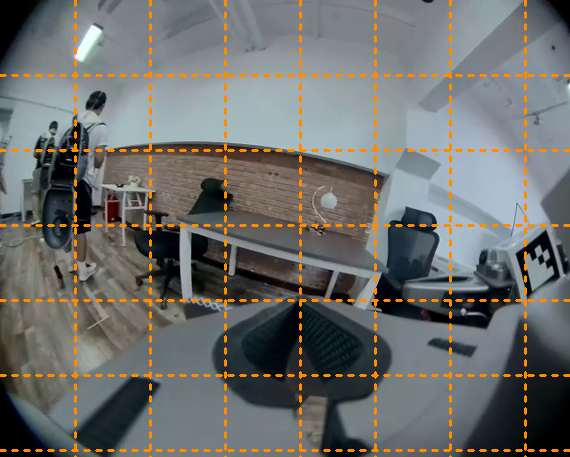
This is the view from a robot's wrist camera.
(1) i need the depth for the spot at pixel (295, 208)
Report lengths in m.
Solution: 1.43
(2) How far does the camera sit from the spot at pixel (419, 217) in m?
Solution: 0.95
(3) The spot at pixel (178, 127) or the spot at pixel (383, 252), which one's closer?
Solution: spot at pixel (383, 252)
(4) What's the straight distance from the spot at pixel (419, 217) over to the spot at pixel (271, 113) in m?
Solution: 1.64
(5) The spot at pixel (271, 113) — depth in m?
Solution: 1.21
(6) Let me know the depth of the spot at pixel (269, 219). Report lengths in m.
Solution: 1.34
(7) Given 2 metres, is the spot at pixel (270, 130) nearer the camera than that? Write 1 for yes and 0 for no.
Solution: 1
